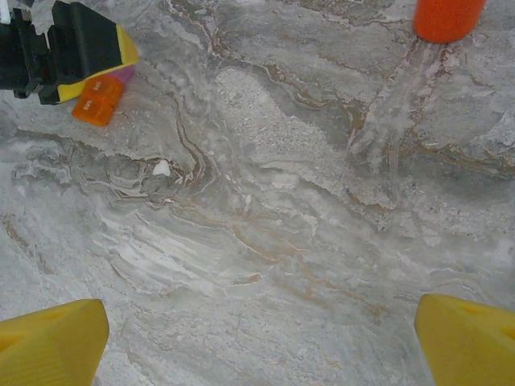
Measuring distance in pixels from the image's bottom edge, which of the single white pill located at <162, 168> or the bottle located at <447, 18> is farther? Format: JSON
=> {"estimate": "the bottle"}
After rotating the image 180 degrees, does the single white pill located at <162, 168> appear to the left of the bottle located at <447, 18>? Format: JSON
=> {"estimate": "no"}
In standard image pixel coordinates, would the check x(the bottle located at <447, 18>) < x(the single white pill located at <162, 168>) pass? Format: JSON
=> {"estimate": "no"}
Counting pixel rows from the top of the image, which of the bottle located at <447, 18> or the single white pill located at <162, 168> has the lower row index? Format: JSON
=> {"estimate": "the bottle"}
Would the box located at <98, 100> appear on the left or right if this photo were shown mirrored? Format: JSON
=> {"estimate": "right"}
